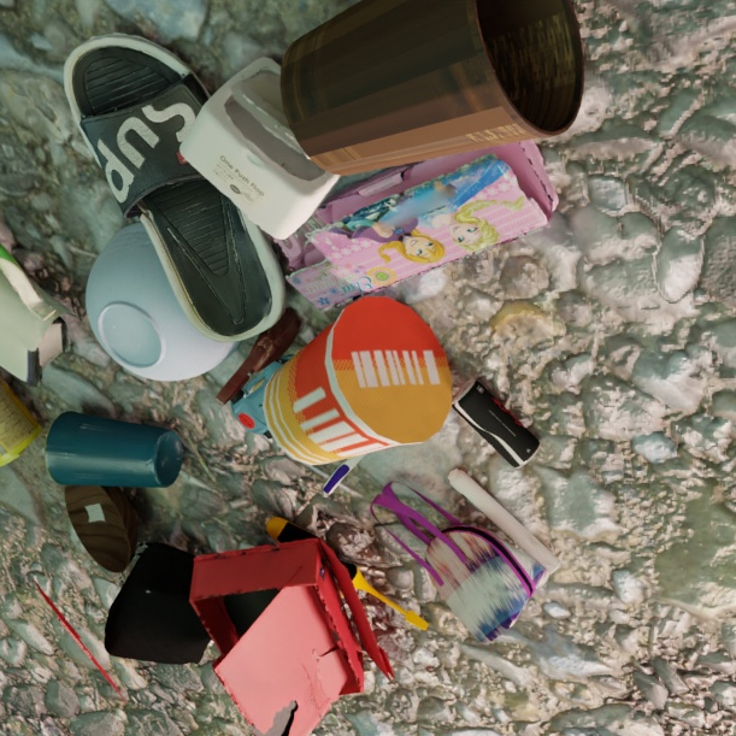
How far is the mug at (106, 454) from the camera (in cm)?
112.6
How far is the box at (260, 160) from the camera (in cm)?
80.5
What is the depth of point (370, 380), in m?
0.867
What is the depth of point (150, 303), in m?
0.953
